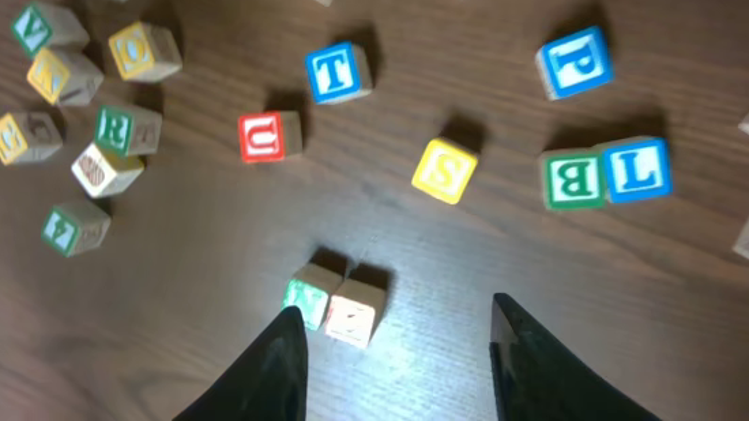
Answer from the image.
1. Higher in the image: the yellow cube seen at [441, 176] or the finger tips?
the yellow cube seen at [441, 176]
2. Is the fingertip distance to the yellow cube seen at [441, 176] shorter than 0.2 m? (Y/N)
Y
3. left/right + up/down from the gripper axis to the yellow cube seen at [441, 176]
right 0.032 m, down 0.038 m
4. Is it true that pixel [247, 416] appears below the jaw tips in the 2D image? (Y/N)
Y
